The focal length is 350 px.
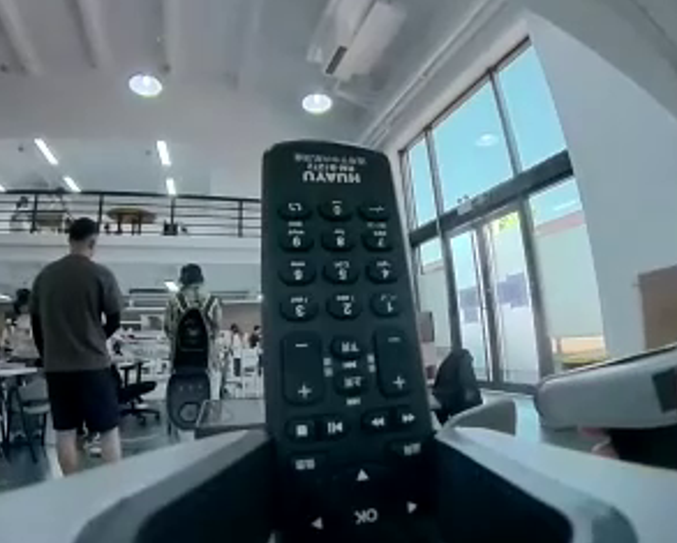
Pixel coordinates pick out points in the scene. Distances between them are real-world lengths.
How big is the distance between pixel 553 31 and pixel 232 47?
5169 millimetres

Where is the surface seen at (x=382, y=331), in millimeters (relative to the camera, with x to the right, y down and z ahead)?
(13, 18, 104)

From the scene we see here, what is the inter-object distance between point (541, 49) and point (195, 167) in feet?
21.798

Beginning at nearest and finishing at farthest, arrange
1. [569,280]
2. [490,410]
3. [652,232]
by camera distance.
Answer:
1. [490,410]
2. [652,232]
3. [569,280]

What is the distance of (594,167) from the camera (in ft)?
9.129

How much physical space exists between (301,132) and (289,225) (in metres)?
7.456

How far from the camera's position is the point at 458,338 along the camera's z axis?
5.190 metres

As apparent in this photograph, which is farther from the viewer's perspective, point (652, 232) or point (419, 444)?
point (652, 232)

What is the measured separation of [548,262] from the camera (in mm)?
3707

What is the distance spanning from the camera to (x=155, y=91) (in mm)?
4877

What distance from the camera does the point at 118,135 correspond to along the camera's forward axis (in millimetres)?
5919

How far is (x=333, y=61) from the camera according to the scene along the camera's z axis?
442.9 centimetres

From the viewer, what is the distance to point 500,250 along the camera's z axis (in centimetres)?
444.0

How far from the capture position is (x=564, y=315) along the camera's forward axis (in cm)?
347.3

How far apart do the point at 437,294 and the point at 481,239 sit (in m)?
1.335

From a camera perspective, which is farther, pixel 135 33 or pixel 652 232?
pixel 135 33

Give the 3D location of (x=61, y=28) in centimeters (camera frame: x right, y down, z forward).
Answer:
(-493.6, -423.9, 445.9)

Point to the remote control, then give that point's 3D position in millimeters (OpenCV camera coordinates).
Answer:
(350, 430), at (3, 46, 97)
